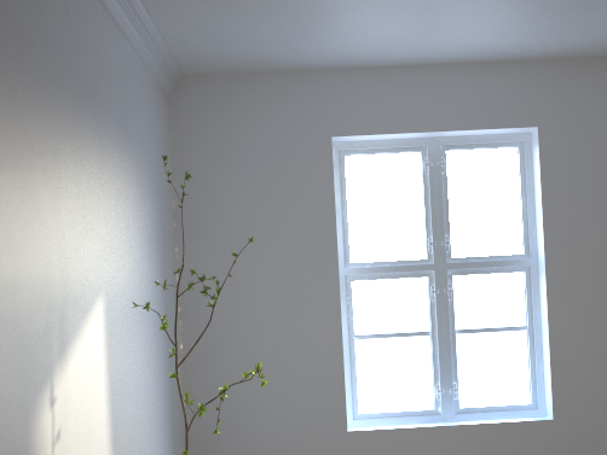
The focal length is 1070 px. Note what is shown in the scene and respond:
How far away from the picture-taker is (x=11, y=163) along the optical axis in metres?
2.95

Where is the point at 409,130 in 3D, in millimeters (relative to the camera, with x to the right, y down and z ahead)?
(615, -557, 6261)

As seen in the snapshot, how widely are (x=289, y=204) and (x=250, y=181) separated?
0.85 ft

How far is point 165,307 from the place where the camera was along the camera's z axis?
565cm

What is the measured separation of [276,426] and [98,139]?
253 centimetres

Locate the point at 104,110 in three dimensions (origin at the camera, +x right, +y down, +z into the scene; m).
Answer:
(-0.78, -0.46, 4.34)

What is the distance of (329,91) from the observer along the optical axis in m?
6.29

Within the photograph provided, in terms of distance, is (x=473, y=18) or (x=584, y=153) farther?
(x=584, y=153)

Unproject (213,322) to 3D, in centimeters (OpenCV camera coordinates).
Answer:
(-52, 55, 619)

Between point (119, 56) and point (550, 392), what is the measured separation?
3135mm

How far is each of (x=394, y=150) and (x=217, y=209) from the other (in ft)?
3.72

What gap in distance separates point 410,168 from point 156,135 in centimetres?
160

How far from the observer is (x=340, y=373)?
6.16 m

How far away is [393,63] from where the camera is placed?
620 centimetres

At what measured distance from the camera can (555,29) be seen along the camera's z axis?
5.60 m

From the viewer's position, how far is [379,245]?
6463 millimetres

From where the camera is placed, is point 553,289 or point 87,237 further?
point 553,289

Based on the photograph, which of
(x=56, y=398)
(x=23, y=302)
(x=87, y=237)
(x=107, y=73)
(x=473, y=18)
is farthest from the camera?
(x=473, y=18)

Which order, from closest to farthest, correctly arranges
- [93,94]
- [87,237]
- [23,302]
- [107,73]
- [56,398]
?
[23,302] < [56,398] < [87,237] < [93,94] < [107,73]

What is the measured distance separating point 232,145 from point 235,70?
42 cm

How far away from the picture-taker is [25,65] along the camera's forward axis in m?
3.18

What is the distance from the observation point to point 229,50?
18.8ft

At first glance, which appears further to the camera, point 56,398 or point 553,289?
point 553,289
